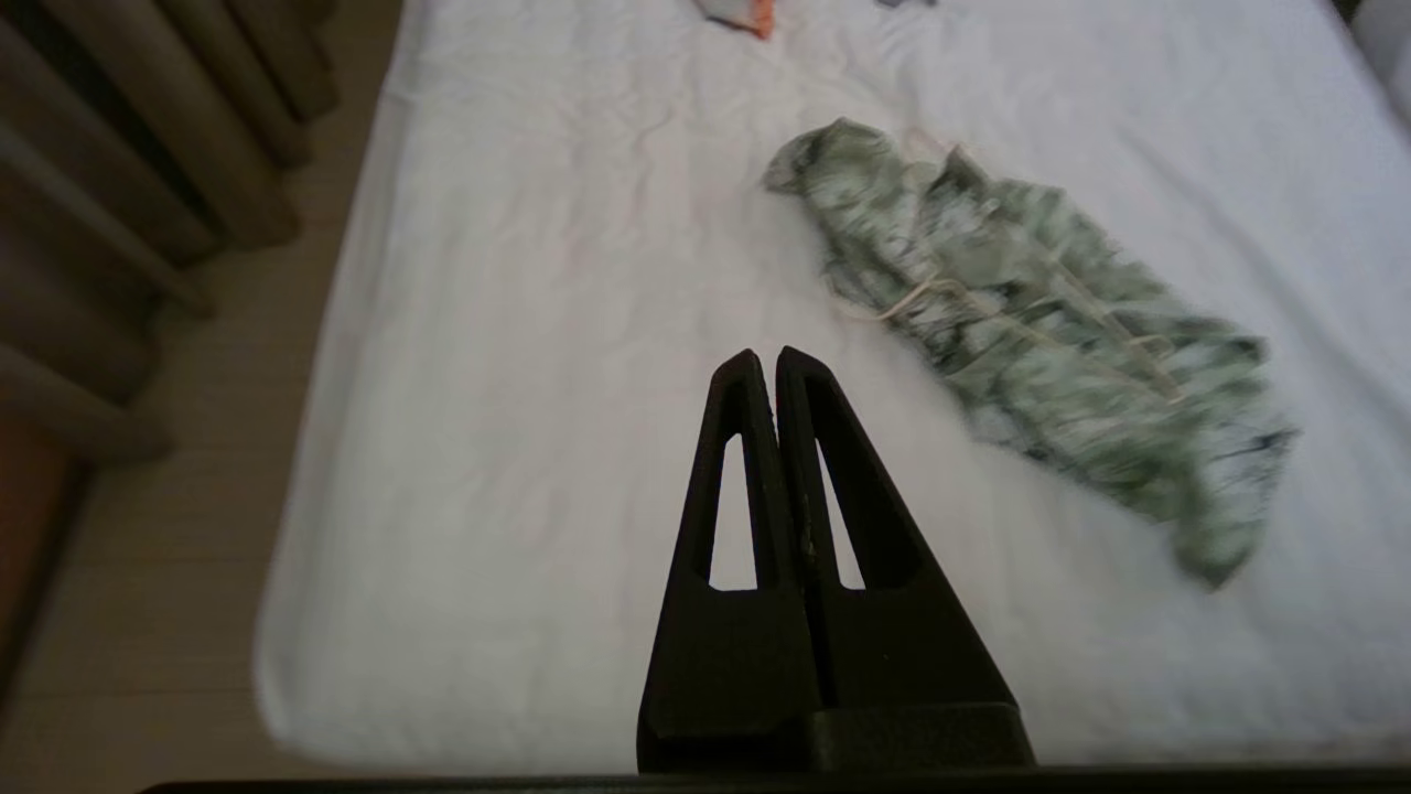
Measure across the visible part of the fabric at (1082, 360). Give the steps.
Real size ≈ 50.4 cm
Endpoints: (789, 142), (1269, 499)
Apparent size = √((1269 - 789)² + (499 - 142)²) = 598 px
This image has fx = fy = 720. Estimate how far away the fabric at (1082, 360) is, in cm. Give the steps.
Depth = focal length × real size / apparent size = 720 × 50.4 / 598 = 60.7 cm
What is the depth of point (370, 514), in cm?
58.9
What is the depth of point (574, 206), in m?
0.73
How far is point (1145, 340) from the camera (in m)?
0.63
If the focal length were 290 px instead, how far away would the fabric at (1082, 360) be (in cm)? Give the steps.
Depth = focal length × real size / apparent size = 290 × 50.4 / 598 = 24.4 cm
